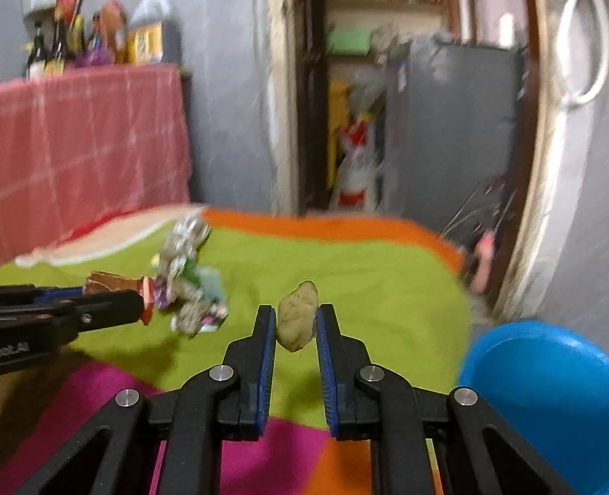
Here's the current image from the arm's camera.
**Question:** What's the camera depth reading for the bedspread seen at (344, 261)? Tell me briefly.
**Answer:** Looks like 28.8 centimeters.

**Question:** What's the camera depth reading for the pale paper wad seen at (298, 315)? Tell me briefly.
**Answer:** Looks like 11.8 centimeters.

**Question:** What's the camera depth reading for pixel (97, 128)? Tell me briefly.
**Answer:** Looks like 40.3 centimeters.

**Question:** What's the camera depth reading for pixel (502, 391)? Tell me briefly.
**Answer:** Looks like 34.6 centimeters.

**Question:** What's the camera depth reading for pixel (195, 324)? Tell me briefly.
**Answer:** Looks like 21.8 centimeters.

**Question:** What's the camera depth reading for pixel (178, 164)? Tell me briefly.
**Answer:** Looks like 66.1 centimeters.

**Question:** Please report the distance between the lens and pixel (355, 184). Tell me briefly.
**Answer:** Around 162.7 centimeters.

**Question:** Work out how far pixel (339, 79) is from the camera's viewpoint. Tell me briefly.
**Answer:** I'd say 153.2 centimeters.

